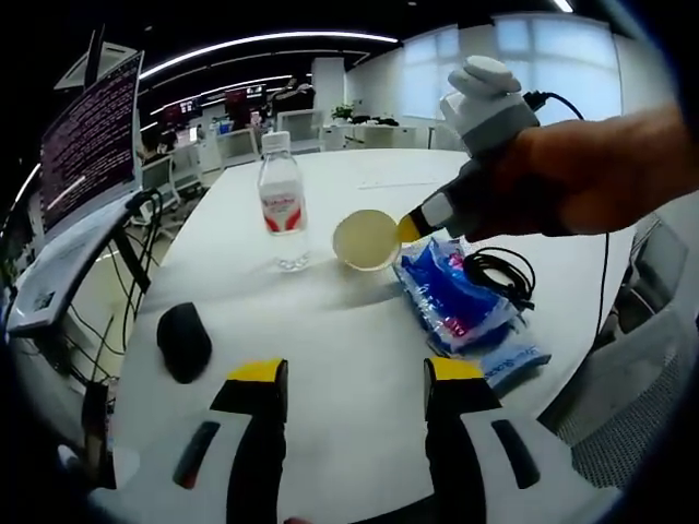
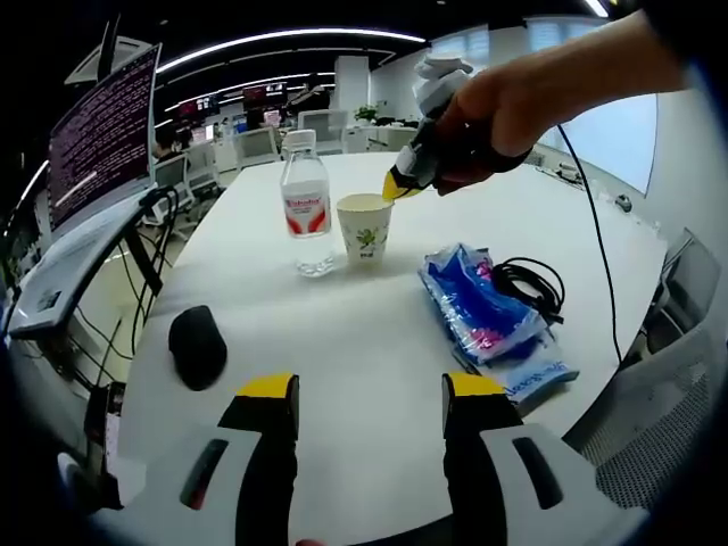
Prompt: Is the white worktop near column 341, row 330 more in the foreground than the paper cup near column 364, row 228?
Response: Yes

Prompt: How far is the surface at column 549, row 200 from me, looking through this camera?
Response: Somewhere near 25.6 inches.

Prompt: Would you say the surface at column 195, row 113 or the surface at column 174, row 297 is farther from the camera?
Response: It would be the surface at column 195, row 113.

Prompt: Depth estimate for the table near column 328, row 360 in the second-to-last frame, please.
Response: Around 7.7 inches.

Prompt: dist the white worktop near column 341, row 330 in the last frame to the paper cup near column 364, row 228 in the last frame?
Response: ~4.6 inches

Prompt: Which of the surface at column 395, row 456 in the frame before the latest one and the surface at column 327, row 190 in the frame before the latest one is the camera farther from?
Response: The surface at column 327, row 190 in the frame before the latest one, it's more distant.

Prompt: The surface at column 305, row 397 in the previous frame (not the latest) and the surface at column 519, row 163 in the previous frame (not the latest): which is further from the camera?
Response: Looks like the surface at column 305, row 397 in the previous frame (not the latest).

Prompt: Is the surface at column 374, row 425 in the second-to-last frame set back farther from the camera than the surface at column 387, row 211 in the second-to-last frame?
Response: No

